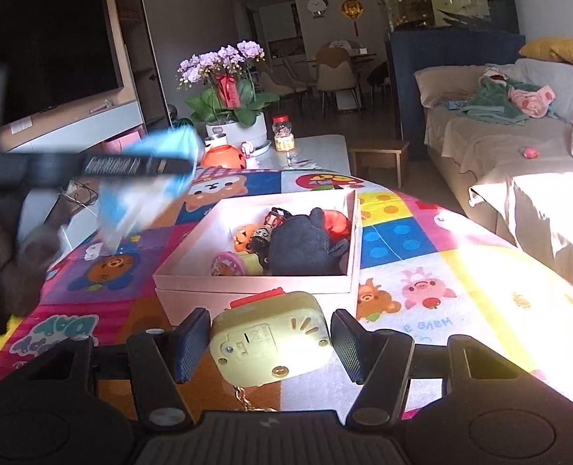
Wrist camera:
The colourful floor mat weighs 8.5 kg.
Given the jar seen at [283, 134] and the small pumpkin seen at [244, 238], return the one closer to the camera. the small pumpkin
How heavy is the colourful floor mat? 8.5 kg
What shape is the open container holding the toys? It is a rectangular box with slanted sides.
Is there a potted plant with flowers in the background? Yes, there is.
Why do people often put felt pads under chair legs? To avoid scratching the floor.
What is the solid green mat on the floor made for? The mat isn't solid green; it's multicoloured with cartoon animals.
